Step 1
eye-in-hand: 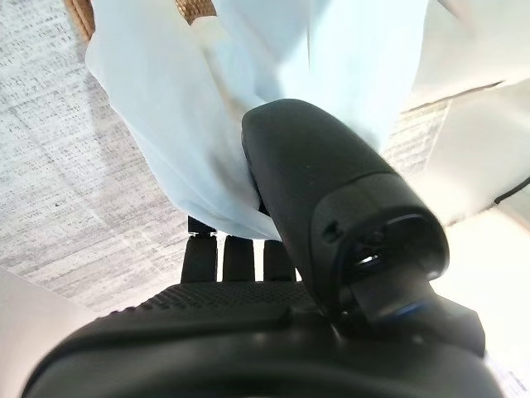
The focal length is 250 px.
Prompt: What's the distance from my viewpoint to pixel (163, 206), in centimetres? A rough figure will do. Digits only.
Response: 118

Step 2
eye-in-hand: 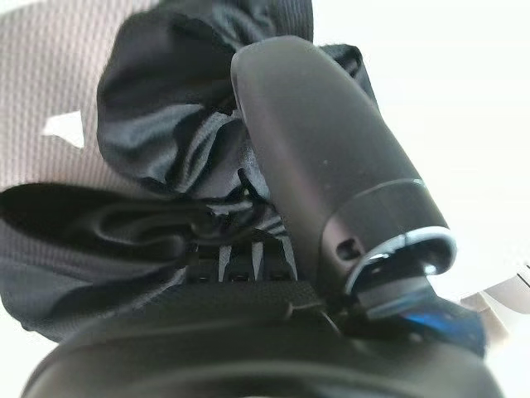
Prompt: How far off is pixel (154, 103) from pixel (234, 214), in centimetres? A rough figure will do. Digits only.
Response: 7

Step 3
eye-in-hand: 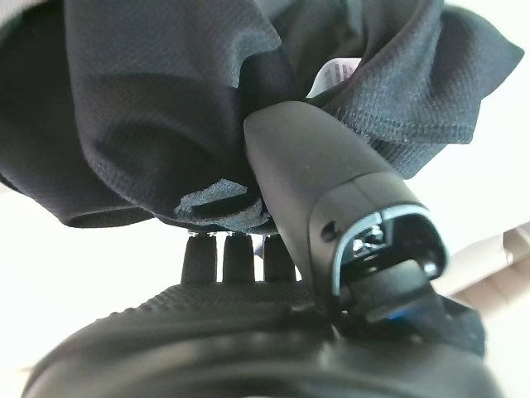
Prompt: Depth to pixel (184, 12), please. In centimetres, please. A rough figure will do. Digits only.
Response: 8

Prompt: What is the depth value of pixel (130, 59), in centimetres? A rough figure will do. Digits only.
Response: 8

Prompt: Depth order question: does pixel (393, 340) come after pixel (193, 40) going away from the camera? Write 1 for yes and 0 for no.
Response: 0

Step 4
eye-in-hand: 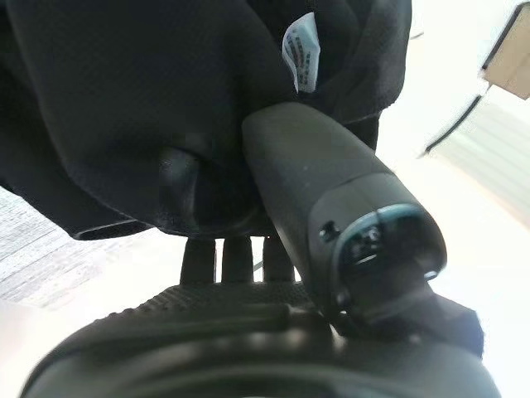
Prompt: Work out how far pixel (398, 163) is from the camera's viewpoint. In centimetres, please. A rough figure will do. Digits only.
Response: 297

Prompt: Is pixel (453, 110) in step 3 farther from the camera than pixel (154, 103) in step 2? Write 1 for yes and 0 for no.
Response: 0

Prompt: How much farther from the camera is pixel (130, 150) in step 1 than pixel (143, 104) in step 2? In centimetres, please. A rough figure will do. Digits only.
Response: 81

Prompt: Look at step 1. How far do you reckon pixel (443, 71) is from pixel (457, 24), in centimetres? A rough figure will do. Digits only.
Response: 8

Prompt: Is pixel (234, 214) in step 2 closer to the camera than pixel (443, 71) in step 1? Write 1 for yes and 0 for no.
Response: 1

